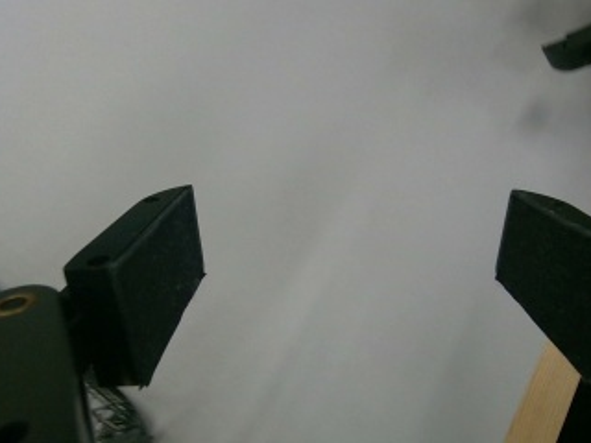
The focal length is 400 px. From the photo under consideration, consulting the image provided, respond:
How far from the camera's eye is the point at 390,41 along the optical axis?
0.876 feet

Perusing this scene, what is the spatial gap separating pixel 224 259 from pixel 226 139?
0.239 ft

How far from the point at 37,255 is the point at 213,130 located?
116mm

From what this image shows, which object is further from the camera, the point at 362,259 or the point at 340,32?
the point at 340,32

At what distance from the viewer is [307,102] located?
0.250 metres

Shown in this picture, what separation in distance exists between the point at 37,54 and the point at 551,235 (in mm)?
301

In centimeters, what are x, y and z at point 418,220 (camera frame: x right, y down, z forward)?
(7.0, -0.1, 22.4)

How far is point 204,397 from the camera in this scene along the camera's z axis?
0.199 m

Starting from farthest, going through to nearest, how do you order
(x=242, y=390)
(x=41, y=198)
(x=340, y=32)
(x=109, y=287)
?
(x=340, y=32)
(x=41, y=198)
(x=242, y=390)
(x=109, y=287)

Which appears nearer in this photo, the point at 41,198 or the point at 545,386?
the point at 545,386

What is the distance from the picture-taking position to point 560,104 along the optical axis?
25.3 centimetres

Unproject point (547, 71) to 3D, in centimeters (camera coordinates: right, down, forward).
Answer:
(17.3, -10.3, 26.2)

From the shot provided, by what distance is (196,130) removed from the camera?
244 millimetres

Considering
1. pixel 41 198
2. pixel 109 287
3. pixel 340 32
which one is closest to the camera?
pixel 109 287

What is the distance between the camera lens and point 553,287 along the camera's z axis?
0.082 metres

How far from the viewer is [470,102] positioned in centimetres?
25.2

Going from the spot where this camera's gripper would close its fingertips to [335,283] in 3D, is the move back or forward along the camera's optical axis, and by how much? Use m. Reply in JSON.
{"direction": "forward", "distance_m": 0.102}

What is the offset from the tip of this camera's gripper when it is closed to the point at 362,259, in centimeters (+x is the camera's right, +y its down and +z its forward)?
(1.9, 1.9, 10.6)

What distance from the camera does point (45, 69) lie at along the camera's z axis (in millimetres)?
258

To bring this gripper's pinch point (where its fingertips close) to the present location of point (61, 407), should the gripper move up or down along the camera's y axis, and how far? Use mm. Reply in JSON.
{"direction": "down", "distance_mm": 21}

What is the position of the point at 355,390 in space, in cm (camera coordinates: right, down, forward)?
(3.0, 8.4, 19.6)

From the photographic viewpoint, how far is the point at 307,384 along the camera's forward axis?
0.200 meters

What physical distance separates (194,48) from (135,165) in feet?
0.290

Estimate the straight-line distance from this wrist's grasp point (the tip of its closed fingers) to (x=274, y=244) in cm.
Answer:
11.6

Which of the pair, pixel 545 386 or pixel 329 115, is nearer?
pixel 545 386

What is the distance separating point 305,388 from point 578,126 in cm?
23.6

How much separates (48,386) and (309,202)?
181 millimetres
